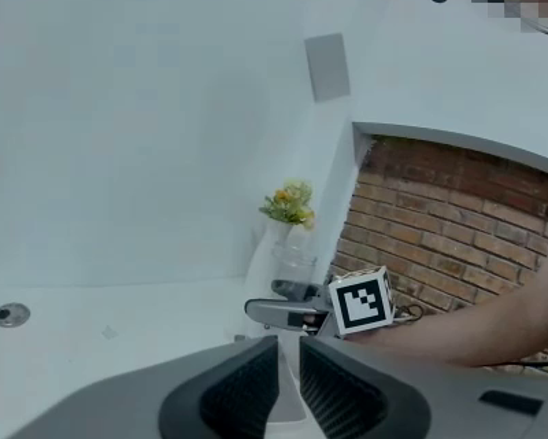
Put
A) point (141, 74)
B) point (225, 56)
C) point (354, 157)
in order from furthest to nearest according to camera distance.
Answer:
point (354, 157) > point (225, 56) > point (141, 74)

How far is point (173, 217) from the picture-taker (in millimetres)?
488

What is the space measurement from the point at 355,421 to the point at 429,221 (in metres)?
0.75

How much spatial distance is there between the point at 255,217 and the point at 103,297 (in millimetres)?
473

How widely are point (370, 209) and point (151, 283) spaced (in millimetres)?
765

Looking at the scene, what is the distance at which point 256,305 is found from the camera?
263mm

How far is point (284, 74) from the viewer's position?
1.994 ft

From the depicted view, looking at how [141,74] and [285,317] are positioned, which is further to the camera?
[141,74]

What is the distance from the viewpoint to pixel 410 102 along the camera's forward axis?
0.56m

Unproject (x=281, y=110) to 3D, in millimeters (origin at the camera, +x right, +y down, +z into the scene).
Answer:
(21, -356, 642)

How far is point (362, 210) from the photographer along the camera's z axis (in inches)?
30.16

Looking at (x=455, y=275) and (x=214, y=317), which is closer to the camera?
(x=214, y=317)

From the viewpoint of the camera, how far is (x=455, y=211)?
1.829 ft

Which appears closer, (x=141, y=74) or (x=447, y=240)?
(x=141, y=74)

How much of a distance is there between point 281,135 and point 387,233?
0.51 m

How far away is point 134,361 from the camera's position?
0.24m

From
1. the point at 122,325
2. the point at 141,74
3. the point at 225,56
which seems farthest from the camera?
the point at 225,56

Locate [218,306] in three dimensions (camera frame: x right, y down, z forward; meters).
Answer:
(-0.138, 0.211, 0.472)

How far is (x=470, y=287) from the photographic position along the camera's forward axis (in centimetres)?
48.6

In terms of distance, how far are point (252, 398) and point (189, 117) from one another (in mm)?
534

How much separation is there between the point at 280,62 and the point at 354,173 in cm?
48.1

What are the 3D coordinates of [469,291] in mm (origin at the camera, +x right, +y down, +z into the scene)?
(638, 222, 486)

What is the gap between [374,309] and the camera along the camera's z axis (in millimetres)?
213
